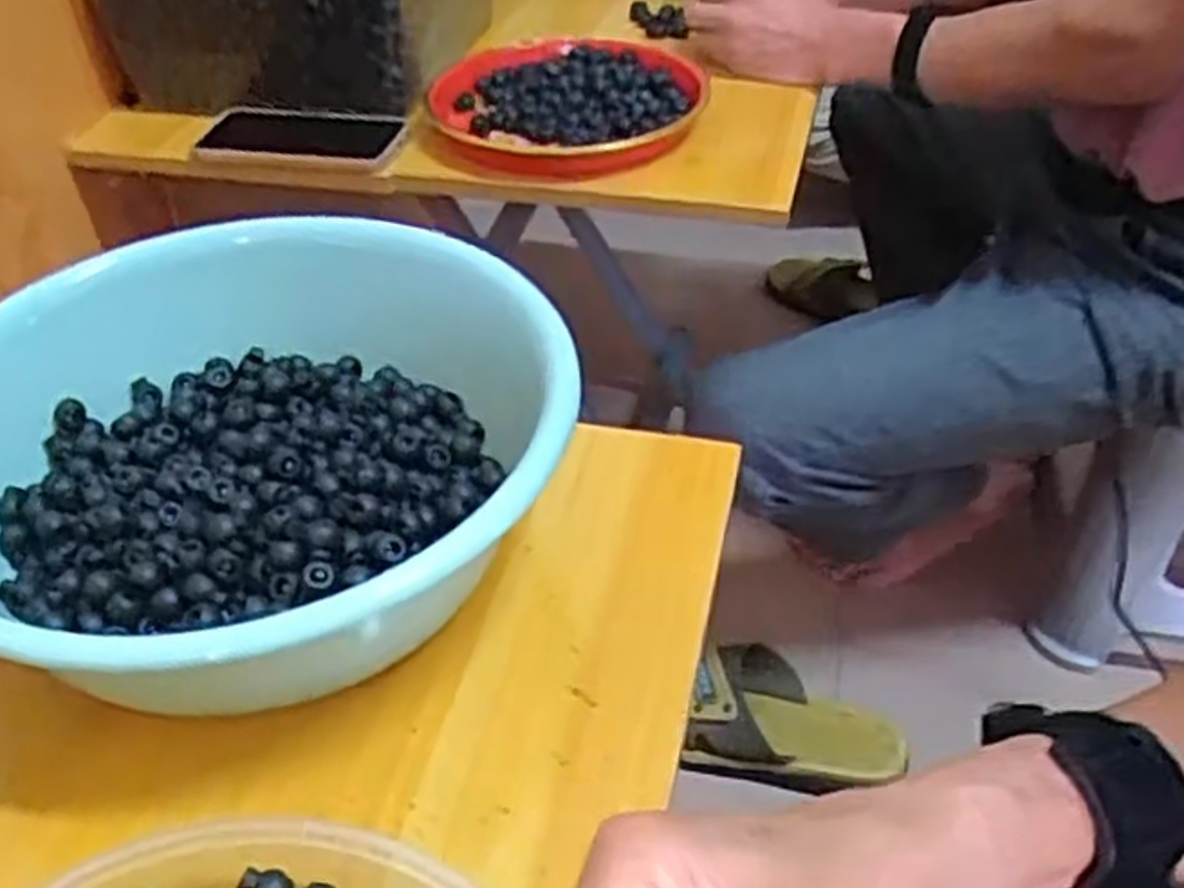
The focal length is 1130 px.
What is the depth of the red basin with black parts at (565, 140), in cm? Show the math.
Opposite edges: (425, 108), (699, 108)
Actual span ~ 22.1 cm
Apparent span = 699 - 425 = 274 px
Depth = focal length * actual span / apparent span = 1130 * 22.1 / 274 = 91.1 cm
